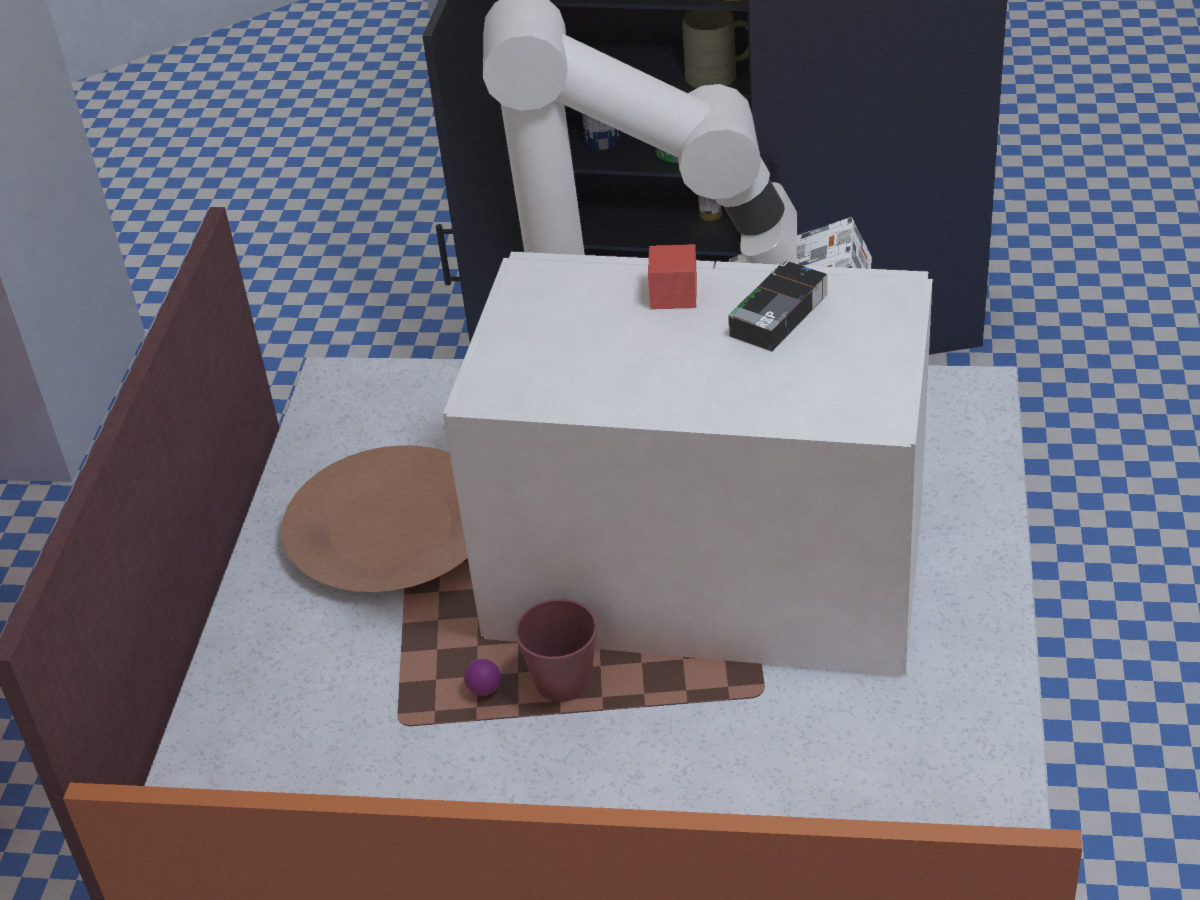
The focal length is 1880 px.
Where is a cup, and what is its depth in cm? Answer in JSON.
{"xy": [556, 639], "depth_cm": 205.9}
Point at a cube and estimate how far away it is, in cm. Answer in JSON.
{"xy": [672, 277], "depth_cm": 197.8}
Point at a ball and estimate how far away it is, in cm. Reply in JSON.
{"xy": [482, 677], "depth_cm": 202.1}
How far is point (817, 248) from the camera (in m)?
2.267
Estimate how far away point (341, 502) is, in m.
2.296
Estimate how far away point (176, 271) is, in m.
3.794
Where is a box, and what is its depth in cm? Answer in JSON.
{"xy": [777, 305], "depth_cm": 194.7}
